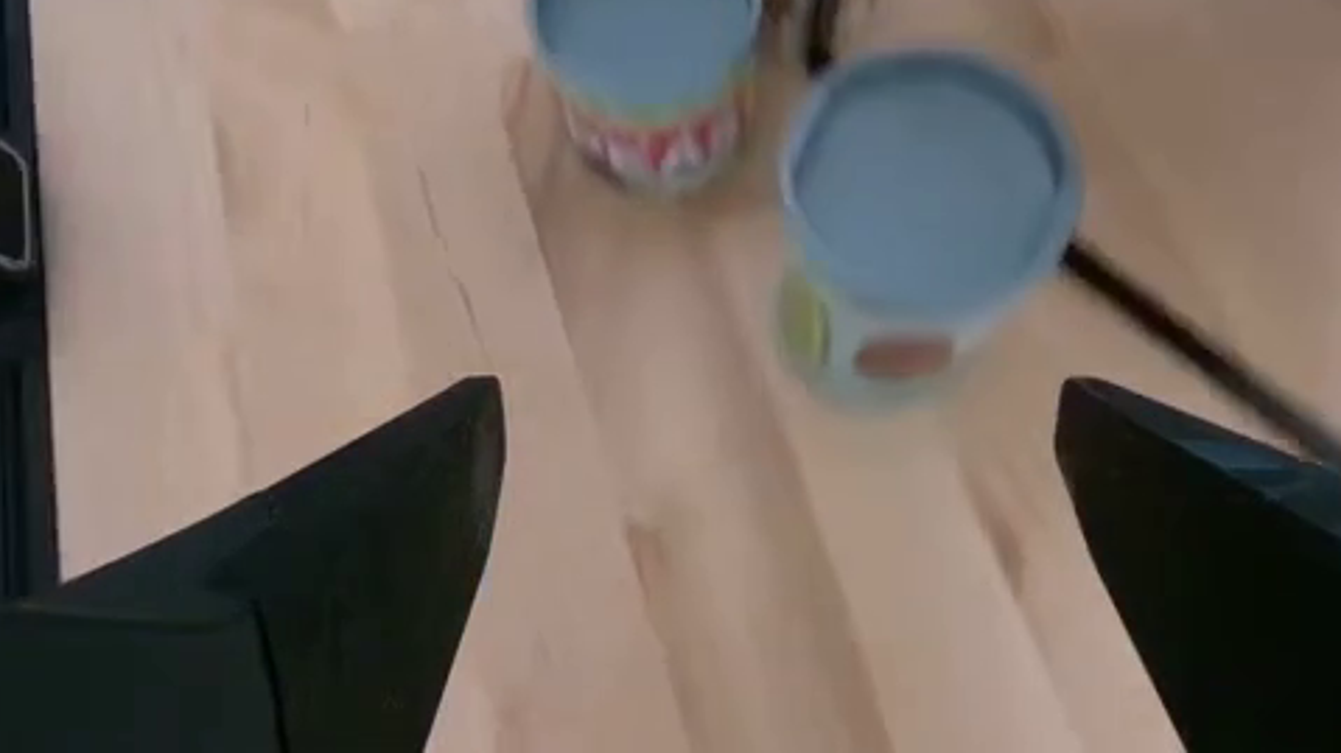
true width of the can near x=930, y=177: 0.059 m.
